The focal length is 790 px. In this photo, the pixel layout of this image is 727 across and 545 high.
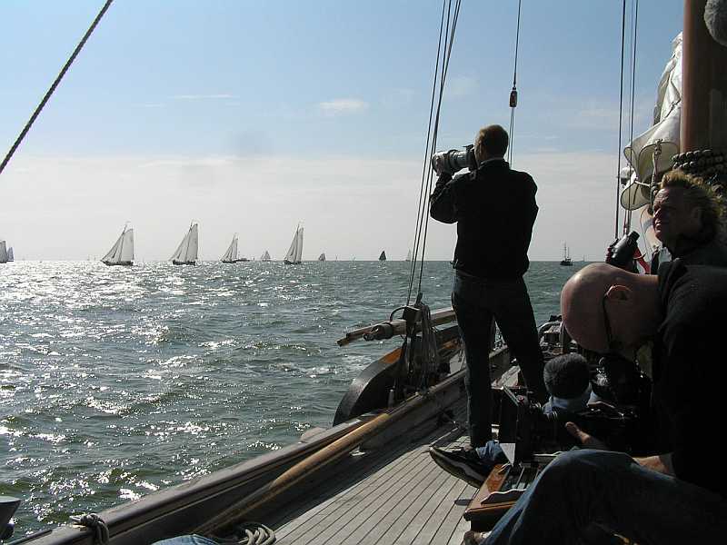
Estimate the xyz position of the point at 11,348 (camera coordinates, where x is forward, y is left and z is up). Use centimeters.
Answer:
(1939, 862, -186)

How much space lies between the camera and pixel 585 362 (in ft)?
10.1

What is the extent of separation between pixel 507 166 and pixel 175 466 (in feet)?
18.2

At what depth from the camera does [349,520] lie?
318 cm

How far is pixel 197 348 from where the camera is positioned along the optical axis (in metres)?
18.8

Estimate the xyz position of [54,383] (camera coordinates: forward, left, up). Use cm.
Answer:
(1326, 518, -186)

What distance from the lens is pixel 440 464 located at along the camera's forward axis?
134 inches

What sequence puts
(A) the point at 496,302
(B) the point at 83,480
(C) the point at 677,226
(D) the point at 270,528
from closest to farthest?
(C) the point at 677,226
(D) the point at 270,528
(A) the point at 496,302
(B) the point at 83,480

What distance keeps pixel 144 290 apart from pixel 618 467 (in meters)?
53.0

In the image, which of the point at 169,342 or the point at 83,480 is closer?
the point at 83,480

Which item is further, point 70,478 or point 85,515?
point 70,478

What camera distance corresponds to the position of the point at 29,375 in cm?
1446

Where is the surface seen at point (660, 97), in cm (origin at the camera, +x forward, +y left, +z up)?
(682, -256, 151)

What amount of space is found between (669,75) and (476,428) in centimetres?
417

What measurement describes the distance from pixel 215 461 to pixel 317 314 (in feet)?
70.2

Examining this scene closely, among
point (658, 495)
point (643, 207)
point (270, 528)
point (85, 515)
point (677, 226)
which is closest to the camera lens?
point (658, 495)

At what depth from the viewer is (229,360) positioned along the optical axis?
1623 centimetres

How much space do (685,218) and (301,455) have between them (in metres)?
2.35

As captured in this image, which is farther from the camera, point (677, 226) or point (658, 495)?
point (677, 226)

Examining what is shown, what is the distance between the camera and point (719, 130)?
10.4 feet

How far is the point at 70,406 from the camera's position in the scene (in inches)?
440

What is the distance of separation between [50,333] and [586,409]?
23.2 metres

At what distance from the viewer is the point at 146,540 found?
2756 mm
